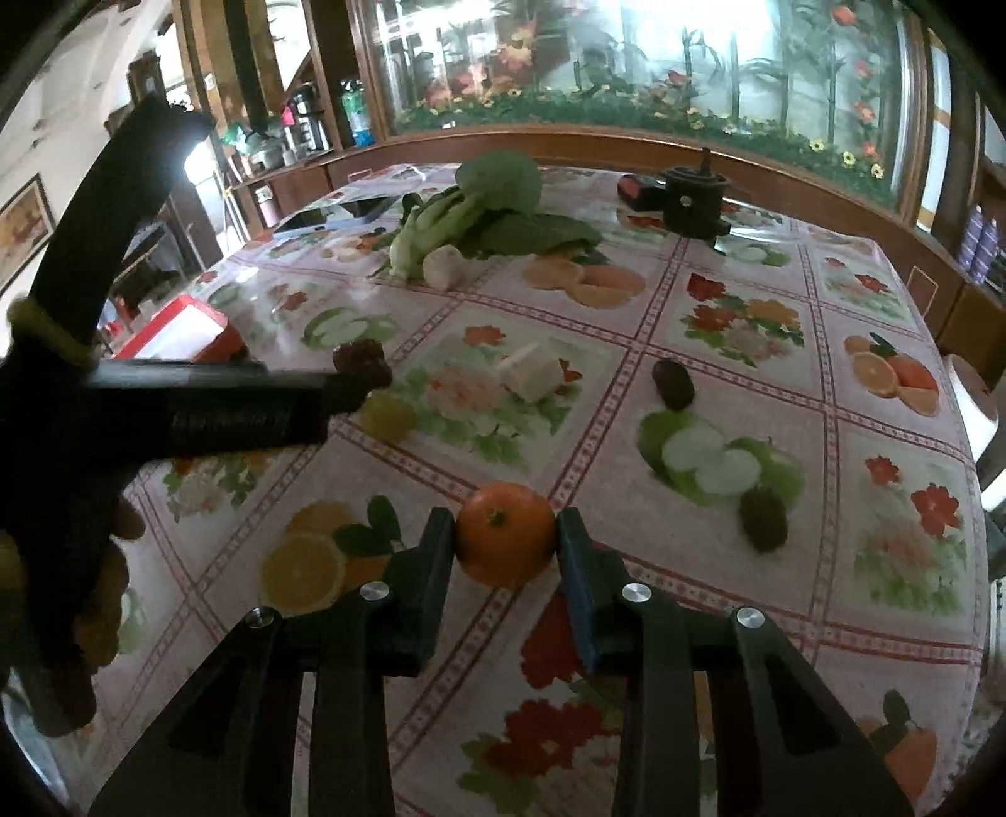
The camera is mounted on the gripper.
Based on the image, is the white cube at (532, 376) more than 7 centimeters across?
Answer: no
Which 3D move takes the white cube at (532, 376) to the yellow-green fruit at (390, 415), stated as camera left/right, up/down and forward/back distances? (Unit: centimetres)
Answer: left by 6.9 centimeters / down by 1.8 centimeters / forward by 1.4 centimeters
